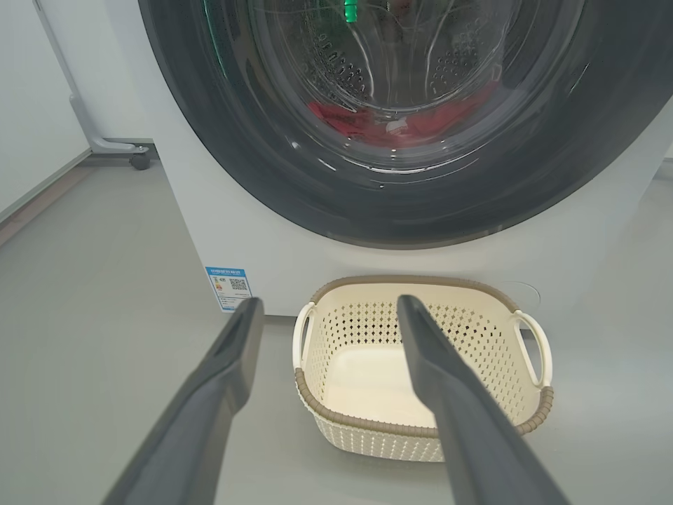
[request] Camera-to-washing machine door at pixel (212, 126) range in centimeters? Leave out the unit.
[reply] 36.6
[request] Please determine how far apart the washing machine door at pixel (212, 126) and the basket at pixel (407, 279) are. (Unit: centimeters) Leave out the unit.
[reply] 31.7
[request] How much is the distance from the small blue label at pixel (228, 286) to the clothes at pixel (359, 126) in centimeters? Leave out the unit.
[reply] 32.4
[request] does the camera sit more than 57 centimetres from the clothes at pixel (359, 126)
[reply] No.
